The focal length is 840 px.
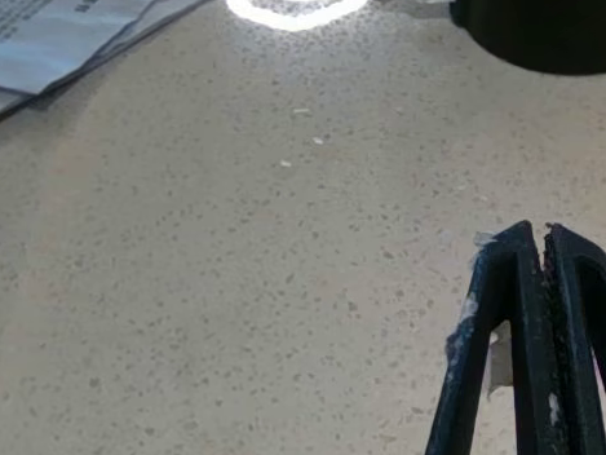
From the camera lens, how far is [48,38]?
53.8cm

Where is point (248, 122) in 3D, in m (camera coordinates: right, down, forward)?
(-0.027, -0.056, 0.471)

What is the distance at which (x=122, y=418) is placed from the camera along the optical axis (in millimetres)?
362

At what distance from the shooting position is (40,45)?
0.531 metres

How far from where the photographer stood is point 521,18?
1.466 feet

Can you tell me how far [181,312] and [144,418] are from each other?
0.053 m

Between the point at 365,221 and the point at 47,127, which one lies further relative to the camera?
the point at 47,127

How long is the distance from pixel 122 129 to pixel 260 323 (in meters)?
0.160

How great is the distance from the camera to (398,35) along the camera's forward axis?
0.502 metres

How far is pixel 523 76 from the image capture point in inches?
18.18

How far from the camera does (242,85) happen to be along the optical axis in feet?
1.613

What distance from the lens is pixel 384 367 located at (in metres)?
0.352

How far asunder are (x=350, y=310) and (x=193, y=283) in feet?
0.251

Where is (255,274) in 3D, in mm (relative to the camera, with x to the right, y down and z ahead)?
(-21, 22, 399)

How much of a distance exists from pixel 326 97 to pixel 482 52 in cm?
9.5

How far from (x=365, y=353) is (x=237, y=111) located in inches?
7.00

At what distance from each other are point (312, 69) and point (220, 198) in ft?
0.349

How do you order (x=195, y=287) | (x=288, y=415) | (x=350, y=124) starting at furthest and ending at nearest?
(x=350, y=124), (x=195, y=287), (x=288, y=415)

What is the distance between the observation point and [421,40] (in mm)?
497

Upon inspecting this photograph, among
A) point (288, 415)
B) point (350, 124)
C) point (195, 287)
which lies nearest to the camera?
point (288, 415)

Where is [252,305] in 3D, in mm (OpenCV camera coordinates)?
(-21, 36, 387)

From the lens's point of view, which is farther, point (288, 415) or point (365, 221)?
point (365, 221)

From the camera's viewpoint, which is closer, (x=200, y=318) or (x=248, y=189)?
(x=200, y=318)
